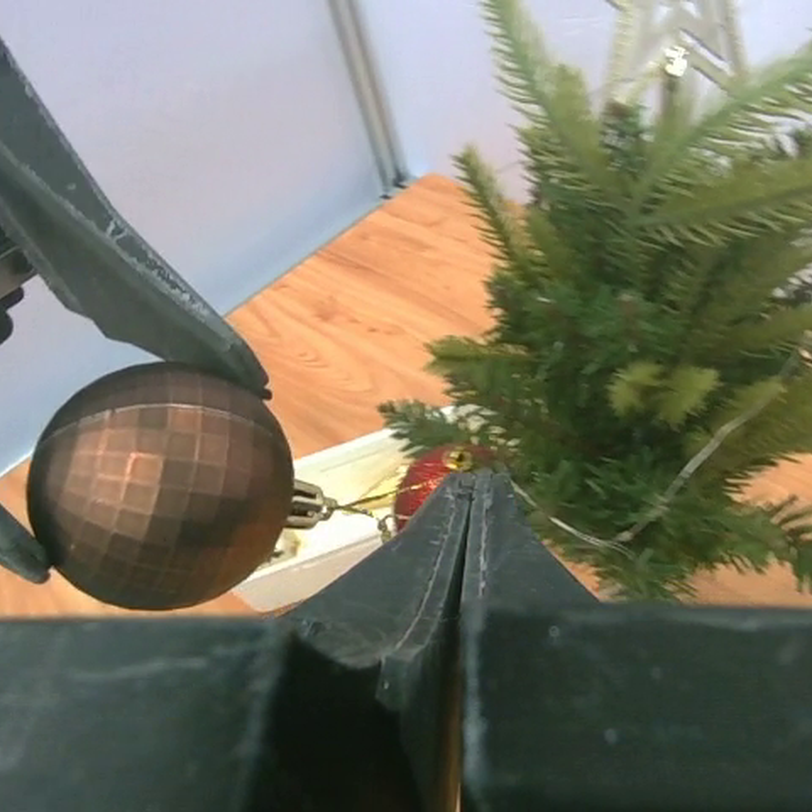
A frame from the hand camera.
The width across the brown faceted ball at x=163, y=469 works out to 44 mm.
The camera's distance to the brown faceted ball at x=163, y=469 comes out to 122 mm.
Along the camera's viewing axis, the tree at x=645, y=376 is 223 mm out.
